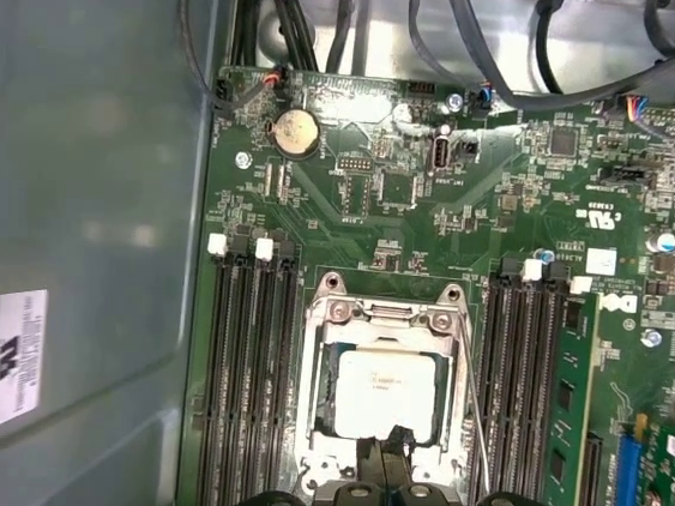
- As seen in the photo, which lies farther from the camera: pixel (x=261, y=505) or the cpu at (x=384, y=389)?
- the cpu at (x=384, y=389)
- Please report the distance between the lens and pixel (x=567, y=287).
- 8 inches
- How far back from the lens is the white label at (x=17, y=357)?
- 4 inches
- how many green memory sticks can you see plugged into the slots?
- there's one green memory stick plugged in.
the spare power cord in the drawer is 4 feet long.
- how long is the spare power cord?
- 4 feet
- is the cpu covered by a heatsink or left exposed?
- the cpu is exposed, with no heatsink on it.
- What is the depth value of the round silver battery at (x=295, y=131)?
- 9 inches
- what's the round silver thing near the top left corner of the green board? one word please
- battery
